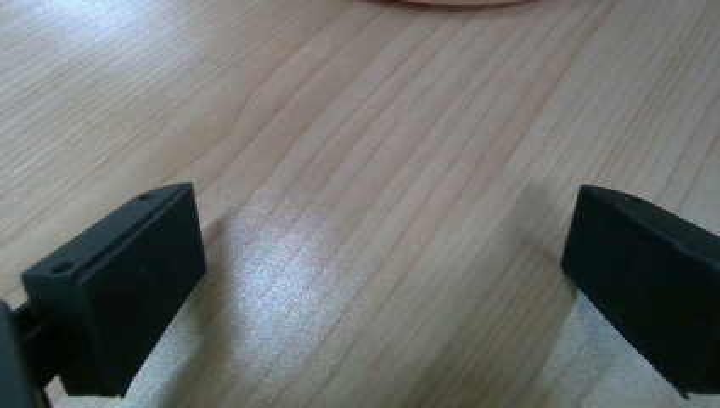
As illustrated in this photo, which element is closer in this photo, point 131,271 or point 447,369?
point 131,271

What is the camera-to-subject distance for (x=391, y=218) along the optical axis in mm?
105

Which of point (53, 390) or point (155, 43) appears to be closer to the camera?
point (53, 390)

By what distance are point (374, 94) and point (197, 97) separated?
0.058 m

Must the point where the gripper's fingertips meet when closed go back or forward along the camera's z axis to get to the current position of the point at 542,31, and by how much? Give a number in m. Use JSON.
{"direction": "forward", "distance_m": 0.026}

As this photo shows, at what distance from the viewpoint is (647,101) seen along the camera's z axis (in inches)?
4.80

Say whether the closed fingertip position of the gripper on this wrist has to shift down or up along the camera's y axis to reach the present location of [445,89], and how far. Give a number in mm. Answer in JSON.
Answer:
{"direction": "up", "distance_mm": 34}

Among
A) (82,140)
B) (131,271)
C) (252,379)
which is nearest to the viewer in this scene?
(131,271)

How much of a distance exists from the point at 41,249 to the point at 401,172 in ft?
0.336

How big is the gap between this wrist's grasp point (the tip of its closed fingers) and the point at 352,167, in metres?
0.010

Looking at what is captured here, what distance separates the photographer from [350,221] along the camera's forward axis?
0.343ft

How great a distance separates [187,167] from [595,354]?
0.122m

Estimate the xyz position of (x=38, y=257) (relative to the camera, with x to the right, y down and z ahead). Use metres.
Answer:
(-0.087, 0.014, 0.099)

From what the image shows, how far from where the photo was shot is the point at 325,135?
0.115 m

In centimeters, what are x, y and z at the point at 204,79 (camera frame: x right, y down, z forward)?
(-5.2, -4.2, 12.2)

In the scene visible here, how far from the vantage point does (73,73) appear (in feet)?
0.400

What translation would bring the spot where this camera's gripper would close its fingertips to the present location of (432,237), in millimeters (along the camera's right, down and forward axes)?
(15, 14, -4)

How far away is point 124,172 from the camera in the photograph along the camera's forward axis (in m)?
0.109

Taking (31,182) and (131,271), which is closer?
(131,271)

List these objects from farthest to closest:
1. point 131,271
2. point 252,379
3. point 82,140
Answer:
point 82,140 → point 252,379 → point 131,271

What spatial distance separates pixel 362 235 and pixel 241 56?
7.6 centimetres

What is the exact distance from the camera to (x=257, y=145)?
113 mm

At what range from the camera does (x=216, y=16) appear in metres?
0.133

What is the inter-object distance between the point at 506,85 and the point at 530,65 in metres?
0.013

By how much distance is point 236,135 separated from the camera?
0.376ft

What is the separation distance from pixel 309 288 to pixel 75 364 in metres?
0.051

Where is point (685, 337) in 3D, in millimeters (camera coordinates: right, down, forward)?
(54, 22, 60)
